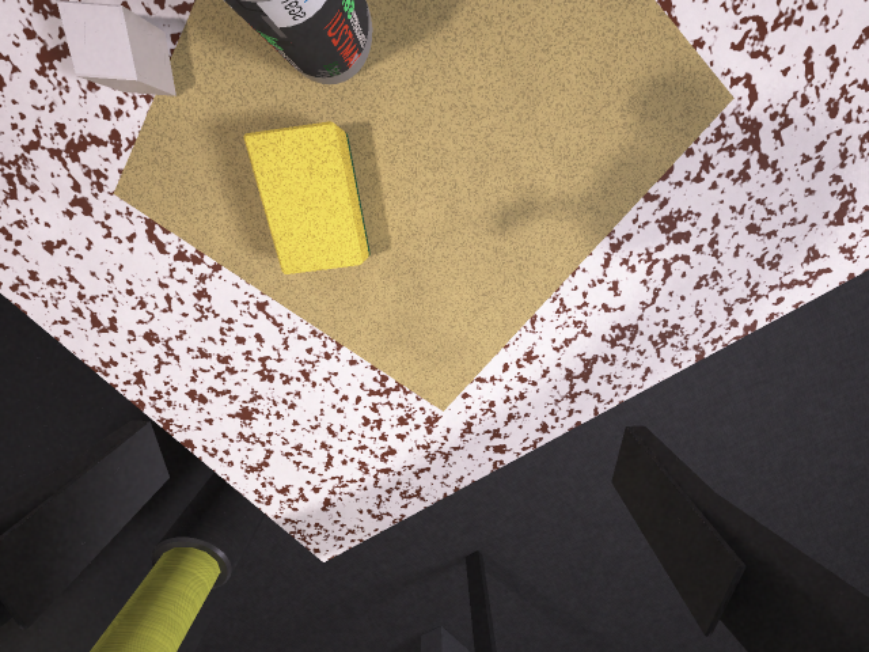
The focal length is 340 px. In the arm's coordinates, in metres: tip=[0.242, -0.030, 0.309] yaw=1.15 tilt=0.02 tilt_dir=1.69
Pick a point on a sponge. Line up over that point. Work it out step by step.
Sponge: at (310, 196)
Going straight down, the gripper lands at: (419, 265)
Gap right in the picture ≈ -0.074 m
Gap up in the picture ≈ 0.055 m
Picture right, in the arm's axes = (cos(yaw), sin(yaw)) = (cos(1.15), sin(1.15)) = (0.408, 0.913)
Picture up, in the arm's axes = (-sin(yaw), cos(yaw)) = (-0.913, 0.408)
Move = gap right · picture right + gap up · picture up = -0.074 · (0.408, 0.913) + 0.055 · (-0.913, 0.408) = (-0.080, -0.045) m
Goal = tip + move = (0.242, -0.030) + (-0.080, -0.045) = (0.162, -0.075) m
Length of the move = √((-0.080)² + (-0.045)²) = 0.092 m
Lined up before the move (within 0.02 m)? 0.092 ≥ 0.02, so no
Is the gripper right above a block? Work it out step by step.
Block: at (117, 48)
Going straight down, the gripper lands at: (419, 265)
Gap right in the picture ≈ -0.182 m
Gap up in the picture ≈ 0.137 m
Picture right, in the arm's axes = (cos(yaw), sin(yaw)) = (cos(1.15), sin(1.15)) = (0.408, 0.913)
Picture up, in the arm's axes = (-sin(yaw), cos(yaw)) = (-0.913, 0.408)
Move = gap right · picture right + gap up · picture up = -0.182 · (0.408, 0.913) + 0.137 · (-0.913, 0.408) = (-0.199, -0.110) m
Goal = tip + move = (0.242, -0.030) + (-0.199, -0.110) = (0.043, -0.140) m
Length of the move = √((-0.199)² + (-0.110)²) = 0.227 m
Lined up (within 0.02 m)? 0.227 ≥ 0.02, so no
